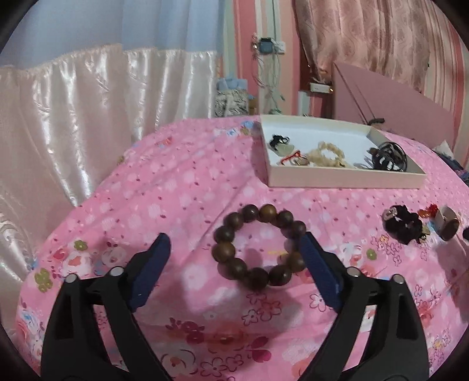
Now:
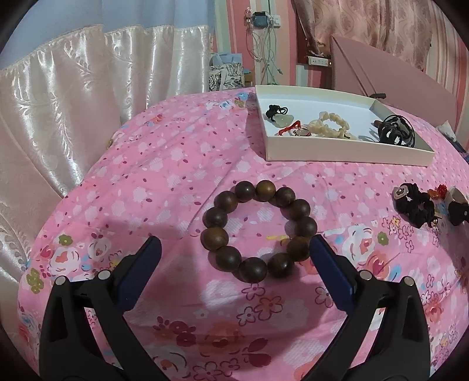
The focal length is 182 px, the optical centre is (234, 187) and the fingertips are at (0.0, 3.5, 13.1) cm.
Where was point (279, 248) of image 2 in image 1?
[278, 261]
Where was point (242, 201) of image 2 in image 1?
[247, 221]
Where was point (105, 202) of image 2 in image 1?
[121, 214]
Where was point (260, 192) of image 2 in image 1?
[263, 214]
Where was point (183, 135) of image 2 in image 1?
[193, 160]
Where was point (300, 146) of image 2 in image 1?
[299, 174]
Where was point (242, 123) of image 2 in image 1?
[247, 151]
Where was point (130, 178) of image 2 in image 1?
[146, 195]
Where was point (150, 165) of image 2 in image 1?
[165, 185]
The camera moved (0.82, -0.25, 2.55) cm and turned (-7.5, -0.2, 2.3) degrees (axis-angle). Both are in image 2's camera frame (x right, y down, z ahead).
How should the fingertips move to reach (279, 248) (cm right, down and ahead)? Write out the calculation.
Match in image 1: (278, 261)
Lens distortion: too large to triangulate
Depth by eye ≈ 13.4 cm
Right of the camera ≈ 3.5 cm
Down from the camera ≈ 4.8 cm
From the fingertips = (right, down, depth) − fingertips = (3.5, 4.8, 13.4) − (0.0, 3.5, 13.1) = (3.5, 1.3, 0.3) cm
Between the fingers? maybe
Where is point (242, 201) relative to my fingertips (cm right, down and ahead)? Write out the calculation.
Match in image 1: (247, 221)
Lens distortion: small
With the camera's turn undone = (247, 221) rotated by (7.5, 0.2, -2.3) degrees = (248, 196)
Shift in x = 248 − 242 = 6 px, too small to triangulate
Depth by eye ≈ 16.7 cm
Right of the camera = (x − centre x) × depth ÷ focal length = (242 − 234) × 16.7 ÷ 182 = 0.7 cm
Down from the camera = (y − centre y) × depth ÷ focal length = (201 − 187) × 16.7 ÷ 182 = 1.3 cm
From the fingertips = (right, down, depth) − fingertips = (0.7, 1.3, 16.7) − (0.0, 3.5, 13.1) = (0.7, -2.2, 3.6) cm
Between the fingers? no
